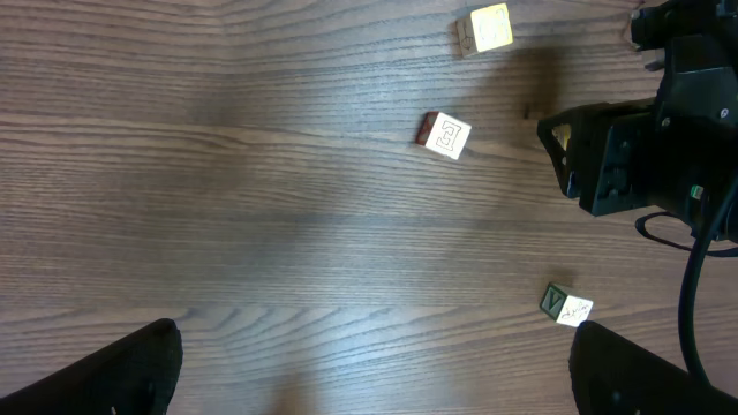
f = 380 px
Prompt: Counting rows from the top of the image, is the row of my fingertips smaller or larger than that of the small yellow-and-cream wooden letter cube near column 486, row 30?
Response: The row number is larger for the fingertips.

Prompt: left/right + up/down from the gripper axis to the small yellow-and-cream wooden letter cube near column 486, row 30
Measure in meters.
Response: In the end effector's frame, pointing the fingers straight at the small yellow-and-cream wooden letter cube near column 486, row 30 calls for a shift of 0.088m right and 0.069m up.

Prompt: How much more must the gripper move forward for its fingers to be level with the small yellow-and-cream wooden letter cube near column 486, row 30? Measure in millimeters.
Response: For the fingertips to be even with the small yellow-and-cream wooden letter cube near column 486, row 30, the arm must advance 245mm.

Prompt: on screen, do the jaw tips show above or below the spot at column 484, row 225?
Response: In the camera image, the jaw tips are below the spot at column 484, row 225.

